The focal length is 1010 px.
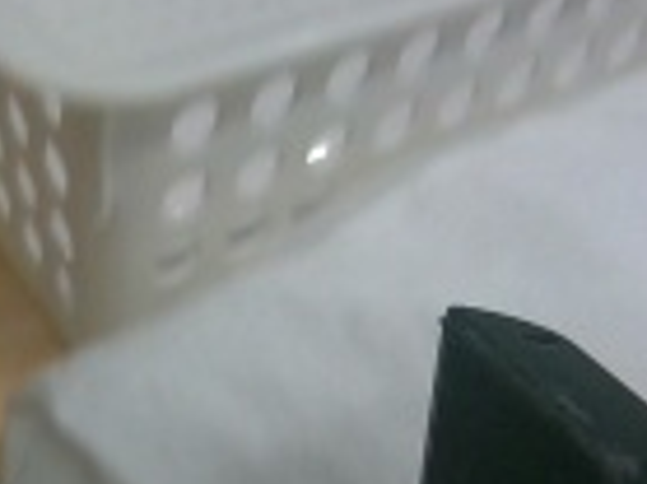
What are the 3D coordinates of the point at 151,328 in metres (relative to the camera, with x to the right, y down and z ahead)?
(-0.029, 0.014, 0.165)

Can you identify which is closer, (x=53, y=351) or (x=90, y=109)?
(x=90, y=109)

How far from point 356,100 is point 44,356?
84 mm

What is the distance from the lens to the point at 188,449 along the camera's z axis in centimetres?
15.3

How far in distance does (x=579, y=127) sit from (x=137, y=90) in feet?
0.340

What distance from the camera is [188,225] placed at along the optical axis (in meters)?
0.183

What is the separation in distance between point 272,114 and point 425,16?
0.104 ft

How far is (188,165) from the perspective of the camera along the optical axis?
0.171 m

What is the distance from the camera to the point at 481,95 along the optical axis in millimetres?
213

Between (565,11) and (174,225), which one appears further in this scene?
(565,11)

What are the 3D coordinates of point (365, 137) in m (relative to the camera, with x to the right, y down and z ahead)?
(0.007, -0.019, 0.198)

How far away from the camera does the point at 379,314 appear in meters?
0.174

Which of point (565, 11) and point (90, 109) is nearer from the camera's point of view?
point (90, 109)

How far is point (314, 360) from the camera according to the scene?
16.5cm

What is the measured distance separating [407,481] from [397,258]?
0.147 feet

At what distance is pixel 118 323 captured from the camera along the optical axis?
0.632 feet

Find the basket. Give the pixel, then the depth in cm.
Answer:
(179, 193), 17.5 cm

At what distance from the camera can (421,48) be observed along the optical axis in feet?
0.626
